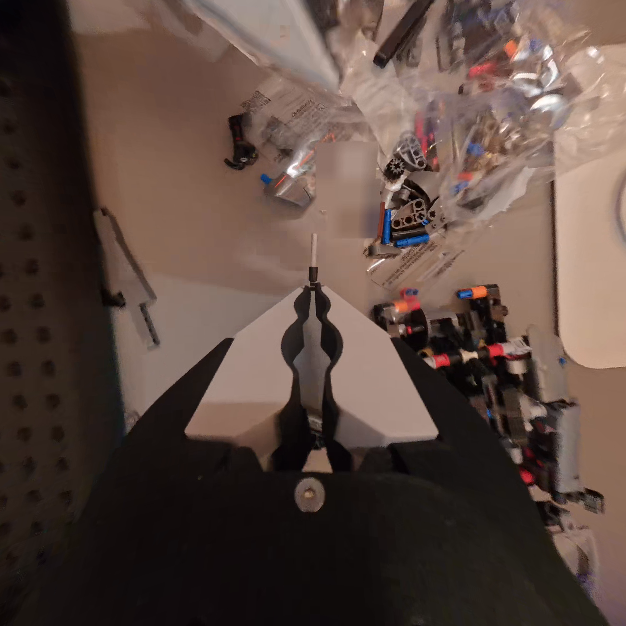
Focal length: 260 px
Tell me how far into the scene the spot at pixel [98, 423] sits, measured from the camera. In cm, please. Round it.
18 cm, roughly.
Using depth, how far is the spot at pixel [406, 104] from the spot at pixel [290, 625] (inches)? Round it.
I'd say 10 in.
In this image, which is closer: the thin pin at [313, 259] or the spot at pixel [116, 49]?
The thin pin at [313, 259] is the nearer one.
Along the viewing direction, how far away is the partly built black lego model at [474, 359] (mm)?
The partly built black lego model at [474, 359] sits about 146 mm away.
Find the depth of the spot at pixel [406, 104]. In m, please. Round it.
Estimated at 0.18 m.
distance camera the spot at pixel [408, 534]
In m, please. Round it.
I'd estimate 0.04 m.
